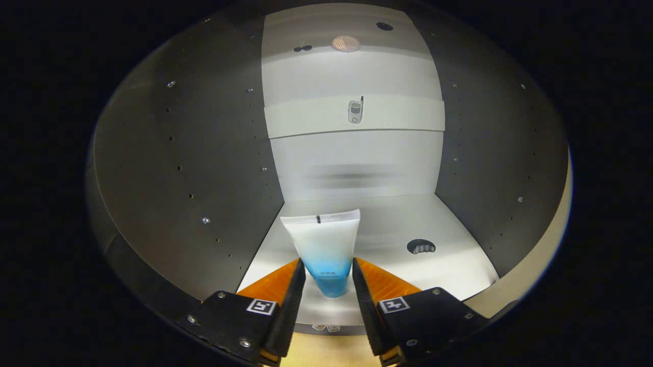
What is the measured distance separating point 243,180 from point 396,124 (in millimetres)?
268

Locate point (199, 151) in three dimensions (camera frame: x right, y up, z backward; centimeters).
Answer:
(-13.2, 4.4, -12.5)

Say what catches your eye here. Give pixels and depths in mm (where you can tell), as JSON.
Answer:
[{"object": "small phone sticker", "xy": [355, 111], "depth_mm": 255}, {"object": "pale bottom shelf", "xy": [448, 265], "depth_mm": 159}, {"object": "cabinet", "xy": [193, 153], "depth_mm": 117}, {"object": "soft plastic tube", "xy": [323, 244]}]

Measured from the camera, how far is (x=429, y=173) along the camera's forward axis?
0.30 m

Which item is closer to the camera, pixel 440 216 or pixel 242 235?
pixel 242 235

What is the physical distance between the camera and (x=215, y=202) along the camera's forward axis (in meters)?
0.15

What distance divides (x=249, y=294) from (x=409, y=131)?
0.33 meters

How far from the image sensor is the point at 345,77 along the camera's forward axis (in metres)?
0.23

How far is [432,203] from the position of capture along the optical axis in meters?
0.29

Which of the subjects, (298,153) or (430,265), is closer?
(430,265)

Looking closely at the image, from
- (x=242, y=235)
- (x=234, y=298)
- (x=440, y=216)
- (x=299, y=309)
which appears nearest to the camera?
(x=234, y=298)

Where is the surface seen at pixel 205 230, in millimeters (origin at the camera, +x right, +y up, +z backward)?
(-126, -46, -129)

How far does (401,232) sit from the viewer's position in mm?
236

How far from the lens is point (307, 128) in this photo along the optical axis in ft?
0.90

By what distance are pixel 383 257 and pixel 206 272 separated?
0.21m

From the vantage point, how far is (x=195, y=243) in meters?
0.11

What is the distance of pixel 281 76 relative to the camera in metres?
0.23

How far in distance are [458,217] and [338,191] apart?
24.1 centimetres
